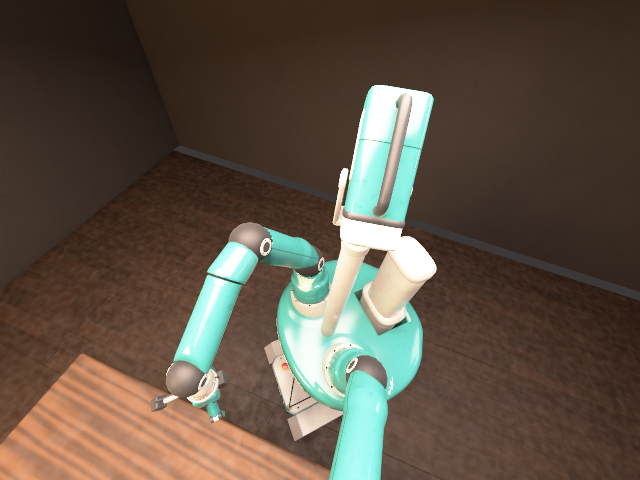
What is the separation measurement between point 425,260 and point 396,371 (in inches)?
16.23

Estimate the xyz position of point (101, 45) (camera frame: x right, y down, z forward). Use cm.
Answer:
(-154.6, -137.7, 189.5)

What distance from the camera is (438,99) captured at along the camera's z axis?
171.3cm

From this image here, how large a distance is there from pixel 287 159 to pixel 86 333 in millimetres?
1964

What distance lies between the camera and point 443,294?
2.072 meters

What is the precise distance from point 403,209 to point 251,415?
1.628 meters

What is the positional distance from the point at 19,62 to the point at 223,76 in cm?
115.6

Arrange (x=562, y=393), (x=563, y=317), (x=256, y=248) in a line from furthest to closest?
(x=563, y=317) > (x=562, y=393) > (x=256, y=248)

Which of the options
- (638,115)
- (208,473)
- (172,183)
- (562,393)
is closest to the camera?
(208,473)

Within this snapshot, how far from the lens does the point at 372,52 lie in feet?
5.409

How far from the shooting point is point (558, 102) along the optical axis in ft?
4.973

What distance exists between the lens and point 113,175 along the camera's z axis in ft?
7.532

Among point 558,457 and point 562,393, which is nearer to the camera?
point 558,457

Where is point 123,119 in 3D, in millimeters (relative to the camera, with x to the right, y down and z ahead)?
(-1628, -998, 2218)

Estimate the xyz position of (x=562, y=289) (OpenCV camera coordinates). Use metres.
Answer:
(1.989, 0.406, 2.195)

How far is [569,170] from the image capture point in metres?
1.753

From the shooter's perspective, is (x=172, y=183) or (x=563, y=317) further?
(x=172, y=183)

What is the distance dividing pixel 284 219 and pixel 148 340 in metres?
1.321

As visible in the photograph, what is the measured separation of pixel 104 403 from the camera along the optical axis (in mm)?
879

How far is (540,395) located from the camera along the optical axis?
169.7 cm

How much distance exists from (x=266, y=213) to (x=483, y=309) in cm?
192.1

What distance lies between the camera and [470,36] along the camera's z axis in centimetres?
143.9
